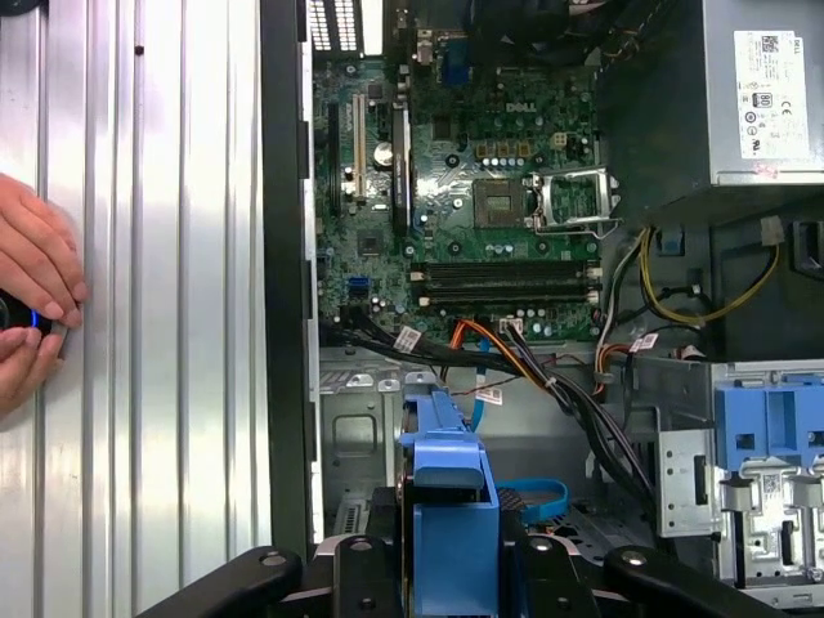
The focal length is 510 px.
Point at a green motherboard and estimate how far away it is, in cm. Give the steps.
Location: (468, 256)
Endpoints: (457, 43), (457, 317)
Apparent size = 317 - 43 = 274 px
Physical size ≈ 22.1 cm
Distance = focal length × physical size / apparent size = 510 × 22.1 / 274 = 41.1 cm
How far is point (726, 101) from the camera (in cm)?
30.4
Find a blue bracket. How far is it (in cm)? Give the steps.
Location: (453, 524)
Endpoints: (414, 506), (497, 500)
Apparent size = √((497 - 414)² + (506 - 500)²) = 83 px
Physical size ≈ 2.0 cm
Distance = focal length × physical size / apparent size = 510 × 2.0 / 83 = 12.3 cm
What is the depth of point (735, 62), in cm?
30.5
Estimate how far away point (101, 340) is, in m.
0.437
